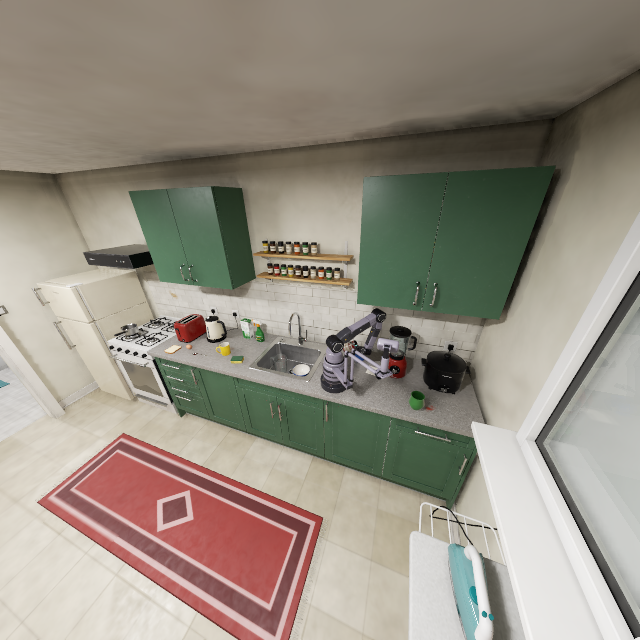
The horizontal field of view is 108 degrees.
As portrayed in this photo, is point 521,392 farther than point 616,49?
Yes

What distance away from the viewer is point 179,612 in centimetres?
132.5

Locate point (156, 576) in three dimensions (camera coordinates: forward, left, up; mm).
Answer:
(1453, 1034, -1622)

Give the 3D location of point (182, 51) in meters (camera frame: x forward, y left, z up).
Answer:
(0.558, 0.334, 0.652)

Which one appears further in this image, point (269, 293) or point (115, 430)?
point (115, 430)

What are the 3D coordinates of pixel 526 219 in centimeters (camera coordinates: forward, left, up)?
(105.4, -94.7, 46.1)

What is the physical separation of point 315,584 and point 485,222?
2.271m

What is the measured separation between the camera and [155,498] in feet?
6.041

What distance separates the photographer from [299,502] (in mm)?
1798

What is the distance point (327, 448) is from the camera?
1885 millimetres

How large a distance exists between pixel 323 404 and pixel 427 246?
1239 mm

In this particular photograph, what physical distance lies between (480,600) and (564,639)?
0.243 metres

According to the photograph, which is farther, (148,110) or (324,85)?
(148,110)

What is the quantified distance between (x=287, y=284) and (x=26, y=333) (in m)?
2.793

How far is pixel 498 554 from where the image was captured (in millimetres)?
1061

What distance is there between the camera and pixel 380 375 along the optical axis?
3.348ft

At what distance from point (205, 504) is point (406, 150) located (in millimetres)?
2848

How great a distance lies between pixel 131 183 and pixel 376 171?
2225mm

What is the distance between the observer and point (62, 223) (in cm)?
250.4

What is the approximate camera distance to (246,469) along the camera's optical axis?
6.665 ft

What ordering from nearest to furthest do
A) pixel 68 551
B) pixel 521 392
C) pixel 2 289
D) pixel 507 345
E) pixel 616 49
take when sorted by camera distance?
pixel 616 49, pixel 521 392, pixel 507 345, pixel 68 551, pixel 2 289

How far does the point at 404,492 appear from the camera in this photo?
1.842 m

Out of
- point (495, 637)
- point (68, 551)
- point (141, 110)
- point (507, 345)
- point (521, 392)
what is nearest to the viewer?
point (495, 637)
